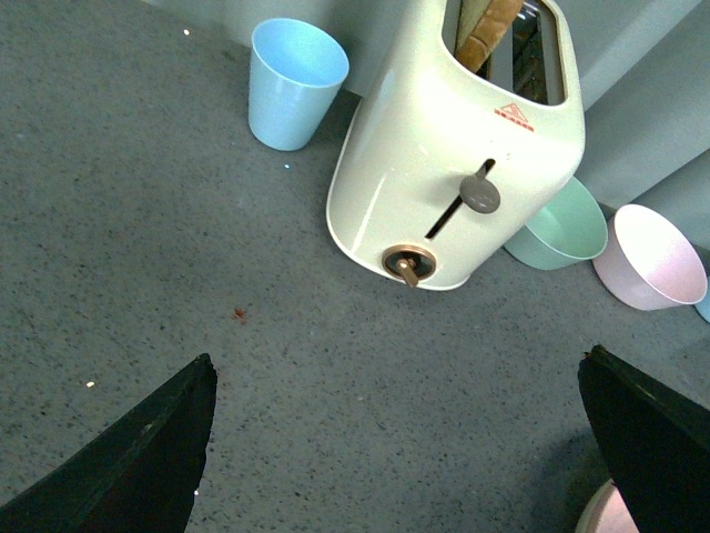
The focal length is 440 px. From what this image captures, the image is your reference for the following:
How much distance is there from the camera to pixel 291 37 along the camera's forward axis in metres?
0.373

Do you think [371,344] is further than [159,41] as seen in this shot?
No

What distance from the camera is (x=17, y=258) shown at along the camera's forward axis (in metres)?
0.279

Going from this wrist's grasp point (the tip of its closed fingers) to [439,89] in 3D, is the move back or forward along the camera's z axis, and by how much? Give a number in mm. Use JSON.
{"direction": "forward", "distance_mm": 134}

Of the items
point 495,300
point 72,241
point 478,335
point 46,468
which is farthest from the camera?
point 495,300

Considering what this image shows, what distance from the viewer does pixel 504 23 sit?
0.257 metres

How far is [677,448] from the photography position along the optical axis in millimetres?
73

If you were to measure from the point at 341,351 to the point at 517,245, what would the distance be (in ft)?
0.692

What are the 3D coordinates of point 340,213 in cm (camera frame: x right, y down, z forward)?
(-1.1, -4.4, 33.2)

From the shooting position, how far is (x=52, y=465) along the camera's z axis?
0.762 feet

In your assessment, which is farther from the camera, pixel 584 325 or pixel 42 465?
pixel 584 325

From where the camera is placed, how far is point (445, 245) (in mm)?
306

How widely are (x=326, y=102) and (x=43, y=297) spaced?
245mm

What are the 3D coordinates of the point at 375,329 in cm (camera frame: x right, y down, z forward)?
(1.6, 4.3, 34.3)

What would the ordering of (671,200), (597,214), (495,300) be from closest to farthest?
(495,300)
(597,214)
(671,200)

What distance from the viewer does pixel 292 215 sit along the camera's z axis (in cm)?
37.1

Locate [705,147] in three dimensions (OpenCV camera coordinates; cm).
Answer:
(36.3, -13.0, 45.4)

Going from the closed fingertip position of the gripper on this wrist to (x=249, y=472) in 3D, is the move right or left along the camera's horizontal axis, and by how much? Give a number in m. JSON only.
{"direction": "left", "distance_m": 0.072}

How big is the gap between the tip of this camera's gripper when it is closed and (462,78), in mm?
197

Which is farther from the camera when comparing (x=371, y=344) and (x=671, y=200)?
(x=671, y=200)

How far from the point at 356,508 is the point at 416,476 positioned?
0.154ft

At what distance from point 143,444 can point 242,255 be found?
274 millimetres

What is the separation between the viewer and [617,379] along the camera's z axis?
0.284 ft

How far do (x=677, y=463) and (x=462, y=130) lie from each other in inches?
7.71

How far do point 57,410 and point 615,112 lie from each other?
0.572 meters

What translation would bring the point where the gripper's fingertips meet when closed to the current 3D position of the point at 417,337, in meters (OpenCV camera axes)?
(0.041, 0.029, 0.251)

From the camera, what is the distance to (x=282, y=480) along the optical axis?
0.266m
